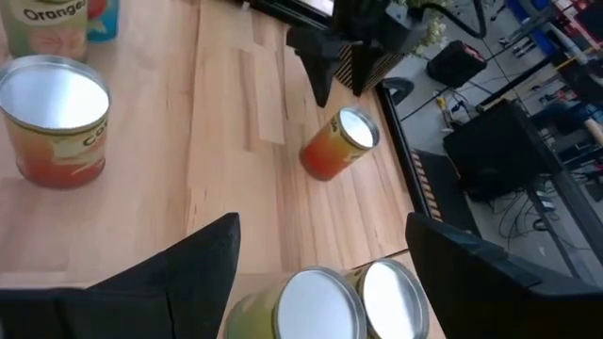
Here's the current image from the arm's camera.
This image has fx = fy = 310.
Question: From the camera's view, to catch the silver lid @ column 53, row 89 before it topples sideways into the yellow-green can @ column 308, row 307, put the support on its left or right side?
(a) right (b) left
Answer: (a) right

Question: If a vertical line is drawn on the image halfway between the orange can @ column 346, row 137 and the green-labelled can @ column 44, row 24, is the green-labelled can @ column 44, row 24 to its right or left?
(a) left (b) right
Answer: (a) left

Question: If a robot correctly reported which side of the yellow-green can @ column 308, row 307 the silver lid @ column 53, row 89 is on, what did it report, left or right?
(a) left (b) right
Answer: (a) left

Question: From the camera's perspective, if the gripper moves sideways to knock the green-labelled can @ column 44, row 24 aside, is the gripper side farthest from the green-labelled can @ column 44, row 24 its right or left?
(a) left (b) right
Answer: (b) right

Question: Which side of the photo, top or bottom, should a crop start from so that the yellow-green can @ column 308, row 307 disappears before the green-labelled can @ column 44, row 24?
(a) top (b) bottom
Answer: (b) bottom

